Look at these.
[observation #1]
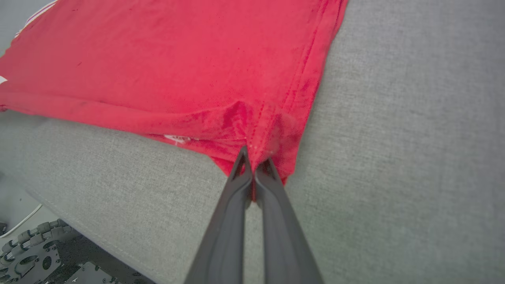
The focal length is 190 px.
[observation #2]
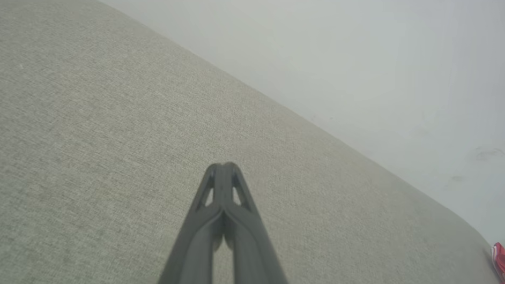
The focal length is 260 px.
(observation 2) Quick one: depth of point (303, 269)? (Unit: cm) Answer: 23.0 cm.
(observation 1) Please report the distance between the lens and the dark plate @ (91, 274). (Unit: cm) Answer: 36.7 cm.
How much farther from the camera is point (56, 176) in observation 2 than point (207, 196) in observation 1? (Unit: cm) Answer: 2.7 cm.
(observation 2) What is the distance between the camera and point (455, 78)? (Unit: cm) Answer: 64.3 cm.
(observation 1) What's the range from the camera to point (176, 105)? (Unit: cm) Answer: 16.4 cm.
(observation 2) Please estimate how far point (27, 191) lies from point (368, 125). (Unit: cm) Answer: 72.9 cm.
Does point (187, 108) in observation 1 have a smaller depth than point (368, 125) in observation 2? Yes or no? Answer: Yes.
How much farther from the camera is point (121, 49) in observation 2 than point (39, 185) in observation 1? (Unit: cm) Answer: 12.5 cm.
